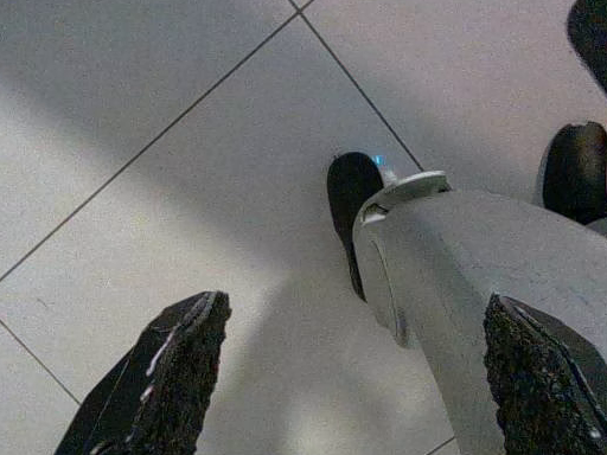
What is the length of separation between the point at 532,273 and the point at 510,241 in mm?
22

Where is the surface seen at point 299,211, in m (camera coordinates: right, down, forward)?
(-0.006, -0.020, 0.621)

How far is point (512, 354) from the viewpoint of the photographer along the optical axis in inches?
3.92

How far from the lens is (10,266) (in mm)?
632

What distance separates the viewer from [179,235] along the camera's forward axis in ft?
2.043

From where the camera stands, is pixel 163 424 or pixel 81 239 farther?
pixel 81 239

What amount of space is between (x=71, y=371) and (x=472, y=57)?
0.670 meters

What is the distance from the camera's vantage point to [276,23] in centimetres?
58.2

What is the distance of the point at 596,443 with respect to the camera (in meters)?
0.072

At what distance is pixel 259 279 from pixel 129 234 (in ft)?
0.586

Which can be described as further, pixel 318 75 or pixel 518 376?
pixel 318 75

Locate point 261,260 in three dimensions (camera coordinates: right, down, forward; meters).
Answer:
(-0.055, 0.042, 0.628)

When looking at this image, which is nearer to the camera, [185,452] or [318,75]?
[185,452]

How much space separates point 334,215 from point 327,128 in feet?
0.357

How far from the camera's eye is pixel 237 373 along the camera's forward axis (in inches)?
25.44

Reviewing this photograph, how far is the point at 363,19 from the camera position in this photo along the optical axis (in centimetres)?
57.7

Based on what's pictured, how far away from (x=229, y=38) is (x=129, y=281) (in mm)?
336

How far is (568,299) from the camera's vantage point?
130 millimetres

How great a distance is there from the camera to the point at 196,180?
611 millimetres

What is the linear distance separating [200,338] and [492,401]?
7.1 cm

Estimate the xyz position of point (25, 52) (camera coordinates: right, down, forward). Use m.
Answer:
(-0.336, -0.212, 0.571)
